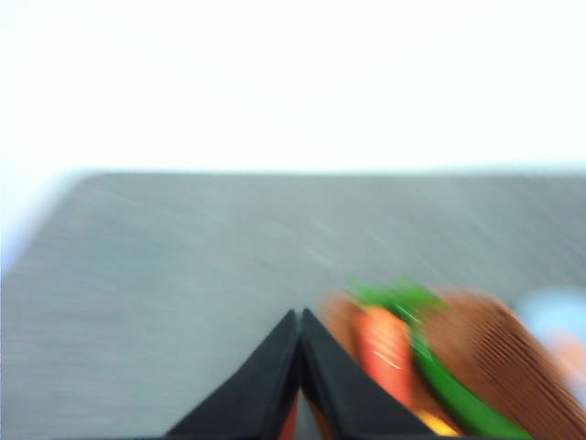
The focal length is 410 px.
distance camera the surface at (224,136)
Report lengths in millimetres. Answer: 784 millimetres
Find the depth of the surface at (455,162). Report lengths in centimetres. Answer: 87.2 centimetres
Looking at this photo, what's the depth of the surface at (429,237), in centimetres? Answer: 64.3 centimetres
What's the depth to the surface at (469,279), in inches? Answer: 22.2 inches
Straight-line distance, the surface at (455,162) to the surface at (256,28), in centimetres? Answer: 47.7 centimetres
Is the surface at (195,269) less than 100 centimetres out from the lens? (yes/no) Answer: yes
